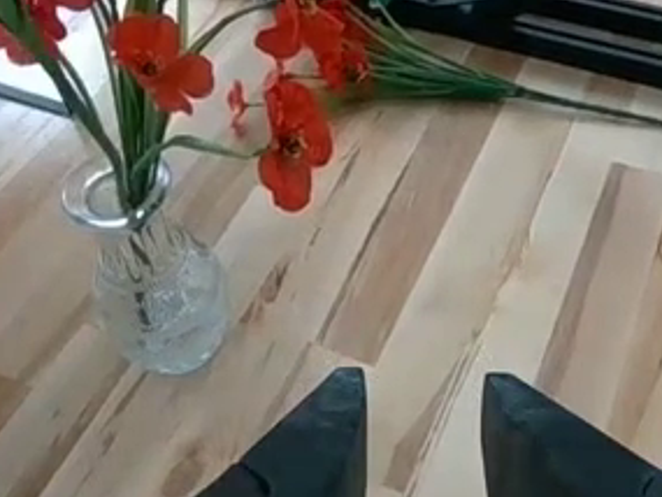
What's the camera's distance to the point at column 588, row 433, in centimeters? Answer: About 8.2 centimeters
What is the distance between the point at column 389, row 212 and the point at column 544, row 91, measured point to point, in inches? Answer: About 6.7 inches
